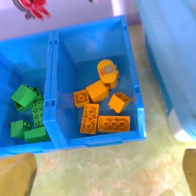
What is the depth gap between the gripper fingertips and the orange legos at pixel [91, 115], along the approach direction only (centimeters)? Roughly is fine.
23 cm
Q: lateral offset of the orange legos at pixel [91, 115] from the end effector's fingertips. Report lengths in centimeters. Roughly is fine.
Left: 3 cm
